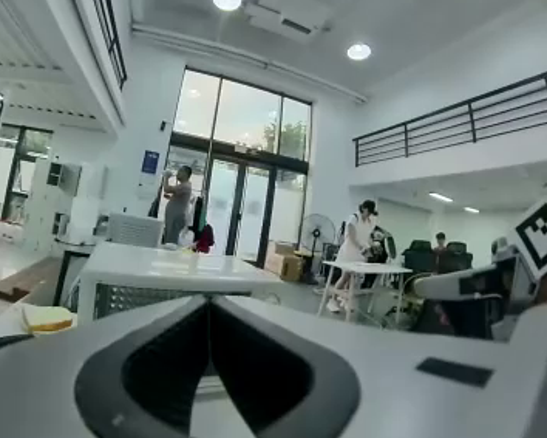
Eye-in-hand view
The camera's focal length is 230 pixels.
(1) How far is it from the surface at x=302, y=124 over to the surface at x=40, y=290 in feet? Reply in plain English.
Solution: About 20.1 ft, straight-line.
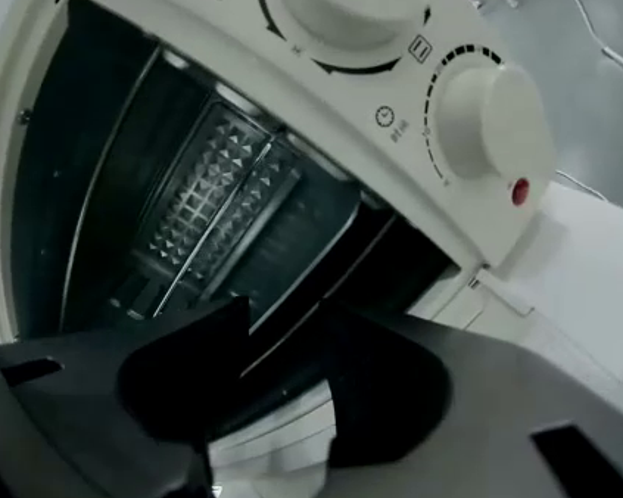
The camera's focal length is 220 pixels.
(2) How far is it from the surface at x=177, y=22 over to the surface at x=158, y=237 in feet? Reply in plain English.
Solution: About 1.2 ft, straight-line.
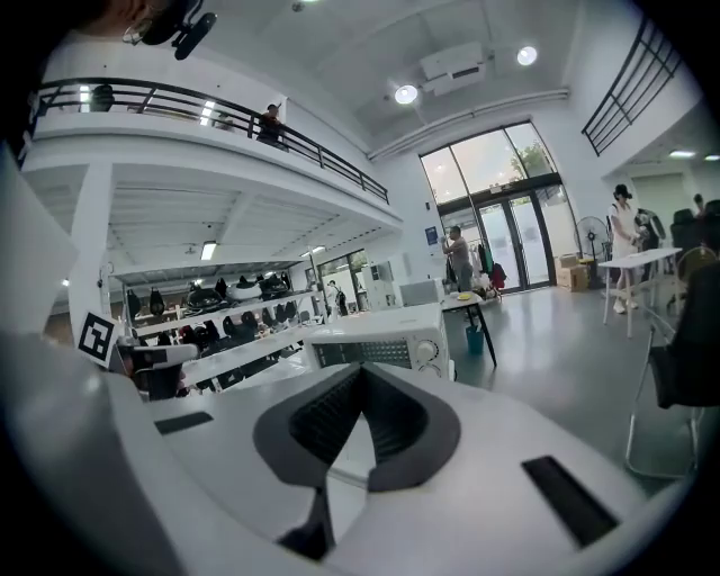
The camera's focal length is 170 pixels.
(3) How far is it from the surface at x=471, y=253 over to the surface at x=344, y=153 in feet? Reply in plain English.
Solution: About 12.8 ft, straight-line.
